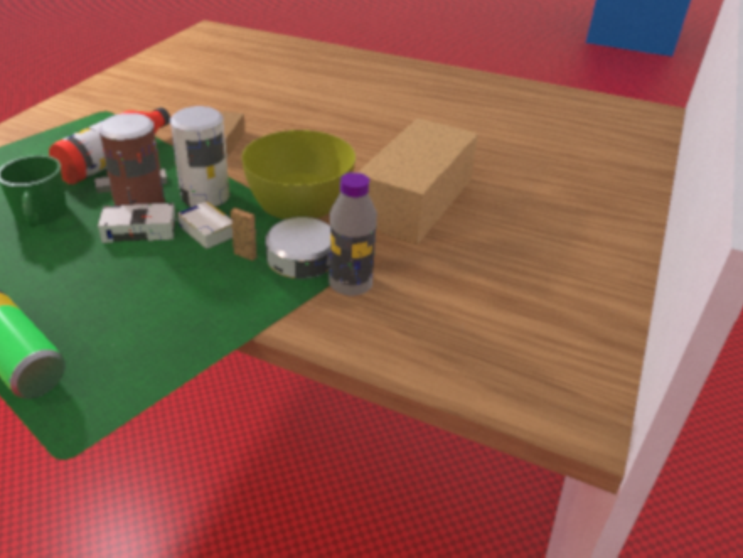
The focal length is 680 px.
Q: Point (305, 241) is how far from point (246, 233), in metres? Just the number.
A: 0.071
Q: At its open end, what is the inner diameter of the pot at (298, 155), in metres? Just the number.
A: 0.148
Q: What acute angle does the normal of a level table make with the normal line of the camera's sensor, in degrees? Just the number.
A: 51
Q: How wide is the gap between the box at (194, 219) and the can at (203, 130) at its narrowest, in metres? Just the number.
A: 0.009
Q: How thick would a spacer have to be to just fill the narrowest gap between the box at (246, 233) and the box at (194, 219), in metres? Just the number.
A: 0.027
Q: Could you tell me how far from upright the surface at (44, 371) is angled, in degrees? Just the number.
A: 0
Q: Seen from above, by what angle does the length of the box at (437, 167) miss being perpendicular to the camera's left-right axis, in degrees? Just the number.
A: 25
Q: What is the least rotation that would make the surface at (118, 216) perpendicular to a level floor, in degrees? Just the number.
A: 89
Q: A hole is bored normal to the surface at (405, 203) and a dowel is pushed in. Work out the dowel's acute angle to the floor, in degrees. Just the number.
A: 0
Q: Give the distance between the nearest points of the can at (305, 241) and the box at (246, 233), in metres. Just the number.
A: 0.013
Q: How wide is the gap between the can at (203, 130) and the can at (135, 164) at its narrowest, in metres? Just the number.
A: 0.021
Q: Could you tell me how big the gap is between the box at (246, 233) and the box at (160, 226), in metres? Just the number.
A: 0.085
